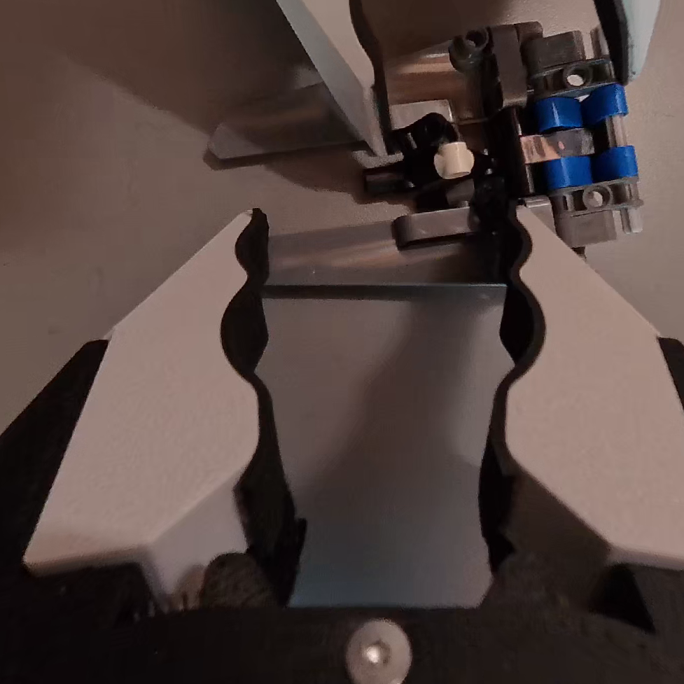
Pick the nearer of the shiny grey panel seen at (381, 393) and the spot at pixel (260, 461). The spot at pixel (260, 461).
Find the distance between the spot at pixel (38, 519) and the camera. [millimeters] 70 mm.
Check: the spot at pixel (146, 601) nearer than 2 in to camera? No.
